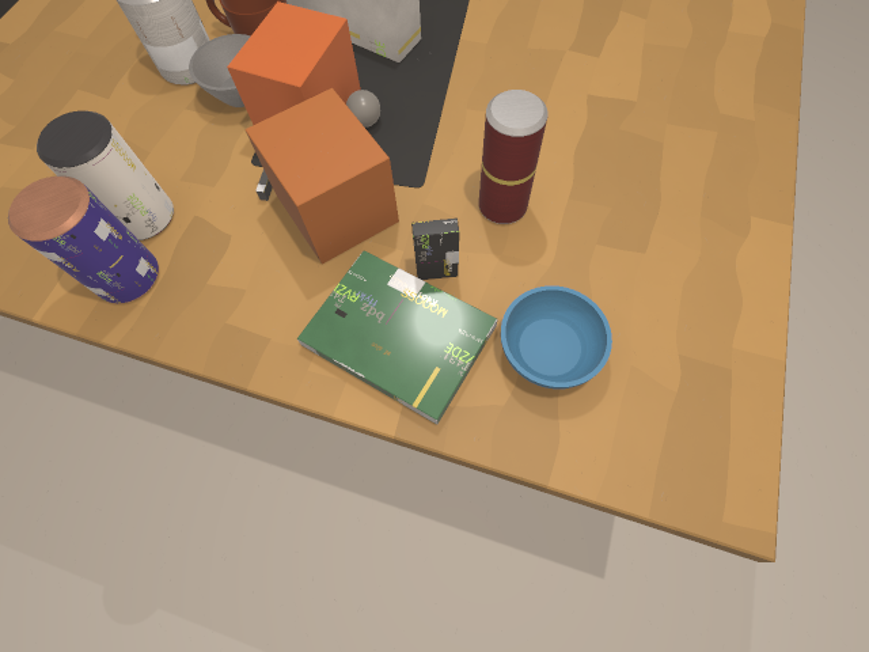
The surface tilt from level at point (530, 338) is 0 degrees.
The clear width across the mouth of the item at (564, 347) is 0.09 meters.
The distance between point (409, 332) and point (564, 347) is 0.15 meters.
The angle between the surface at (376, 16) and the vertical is 0 degrees.
